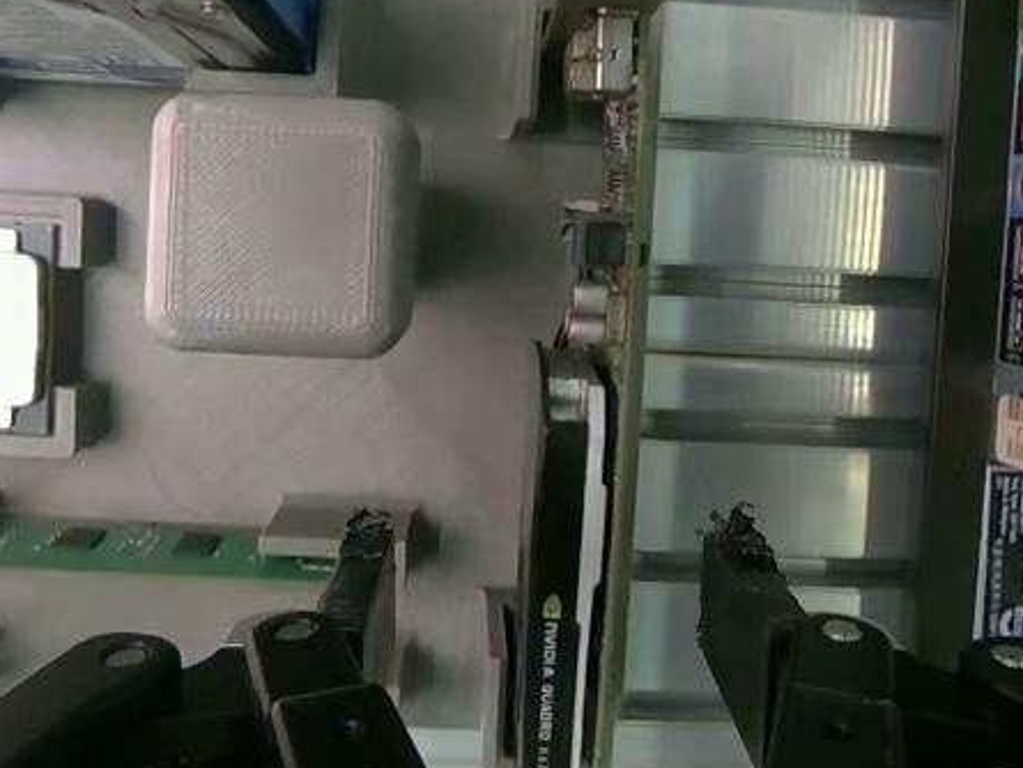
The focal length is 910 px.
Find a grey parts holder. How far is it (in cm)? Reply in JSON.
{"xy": [283, 196], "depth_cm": 9.8}
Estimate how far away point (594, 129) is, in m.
0.23
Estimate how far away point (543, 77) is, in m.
0.21
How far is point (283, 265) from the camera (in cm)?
9.8
